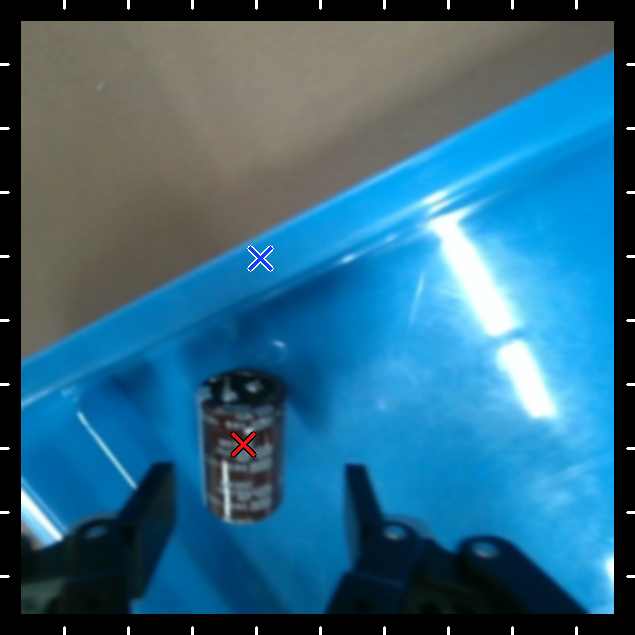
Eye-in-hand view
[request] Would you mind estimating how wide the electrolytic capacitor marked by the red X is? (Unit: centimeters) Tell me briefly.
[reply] I'd estimate 2.5 cm.
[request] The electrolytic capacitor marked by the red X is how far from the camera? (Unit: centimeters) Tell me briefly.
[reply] It's about 14.2 cm away.
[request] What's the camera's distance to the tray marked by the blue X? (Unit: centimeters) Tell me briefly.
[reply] Maybe 12.2 cm.
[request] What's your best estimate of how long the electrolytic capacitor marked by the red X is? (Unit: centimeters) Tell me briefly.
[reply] I'd guess 4.8 cm.
